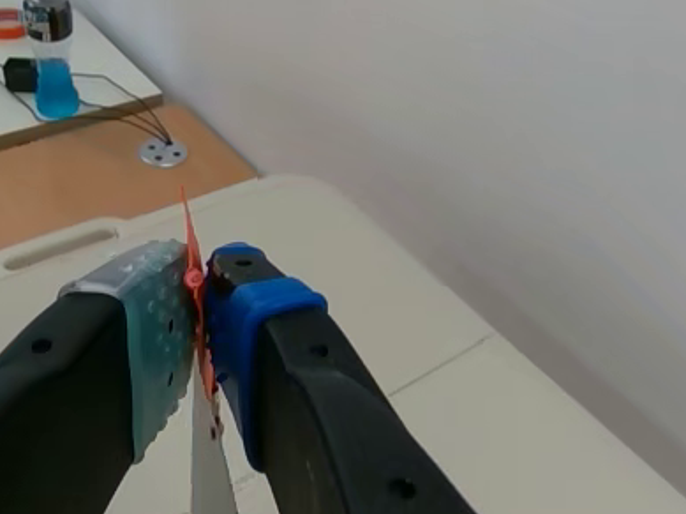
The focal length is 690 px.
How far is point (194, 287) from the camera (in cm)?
12.5
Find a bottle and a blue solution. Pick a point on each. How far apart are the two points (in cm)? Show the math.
Bottle: pixel (48, 15), depth: about 98.5 cm
Blue solution: pixel (59, 99), depth: about 109.9 cm
Offset across the image: about 9.9 cm
Depth offset = 109.9 - 98.5 = 11.4 cm
Straight-line distance = sqrt(offset across the image^2 + depth offset^2) = sqrt(9.9^2 + 11.4^2) = 15.1 cm
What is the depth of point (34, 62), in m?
1.124
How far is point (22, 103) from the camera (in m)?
1.121
